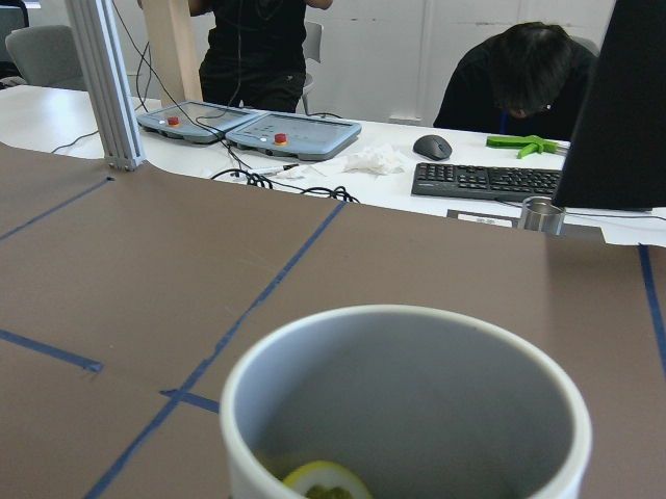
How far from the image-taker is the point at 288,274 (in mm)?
571

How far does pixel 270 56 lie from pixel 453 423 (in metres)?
1.74

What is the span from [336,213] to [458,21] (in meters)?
1.98

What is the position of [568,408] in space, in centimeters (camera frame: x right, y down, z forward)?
(5.9, 4.0, 12.1)

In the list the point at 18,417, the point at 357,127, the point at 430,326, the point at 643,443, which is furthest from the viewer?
the point at 357,127

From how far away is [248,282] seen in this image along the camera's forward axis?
55.9 centimetres

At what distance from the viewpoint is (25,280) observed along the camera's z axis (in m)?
0.57

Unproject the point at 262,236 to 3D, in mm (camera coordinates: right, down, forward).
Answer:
(-96, -15, 646)

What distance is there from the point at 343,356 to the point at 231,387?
38 millimetres

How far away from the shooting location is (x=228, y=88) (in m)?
1.72

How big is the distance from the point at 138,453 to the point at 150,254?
298 millimetres

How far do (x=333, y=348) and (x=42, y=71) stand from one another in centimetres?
261.4

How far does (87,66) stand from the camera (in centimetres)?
74.1

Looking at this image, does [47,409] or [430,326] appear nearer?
[430,326]

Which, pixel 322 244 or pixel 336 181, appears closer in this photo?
pixel 322 244

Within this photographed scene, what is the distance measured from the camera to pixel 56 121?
144.9 cm

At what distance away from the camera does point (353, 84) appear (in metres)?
2.58

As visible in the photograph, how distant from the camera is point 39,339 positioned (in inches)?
18.95

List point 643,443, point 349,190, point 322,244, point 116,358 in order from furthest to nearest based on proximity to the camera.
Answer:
point 349,190 → point 322,244 → point 116,358 → point 643,443

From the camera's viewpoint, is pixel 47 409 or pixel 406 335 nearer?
pixel 406 335

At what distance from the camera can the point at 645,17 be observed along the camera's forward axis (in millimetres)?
501

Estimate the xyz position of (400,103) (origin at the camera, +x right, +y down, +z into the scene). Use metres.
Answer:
(0.349, -0.769, 2.557)

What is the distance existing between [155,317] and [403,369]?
1.366ft
